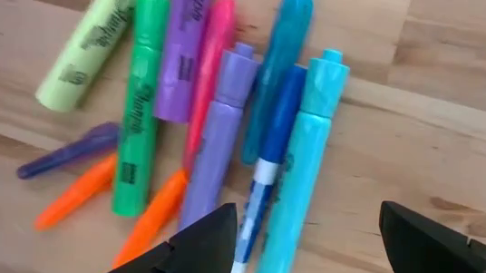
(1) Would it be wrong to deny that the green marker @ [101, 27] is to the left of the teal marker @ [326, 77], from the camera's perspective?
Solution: Yes.
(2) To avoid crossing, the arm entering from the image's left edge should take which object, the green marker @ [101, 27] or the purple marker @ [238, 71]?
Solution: The green marker.
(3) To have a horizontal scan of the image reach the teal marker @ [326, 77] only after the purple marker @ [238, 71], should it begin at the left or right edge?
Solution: Left.
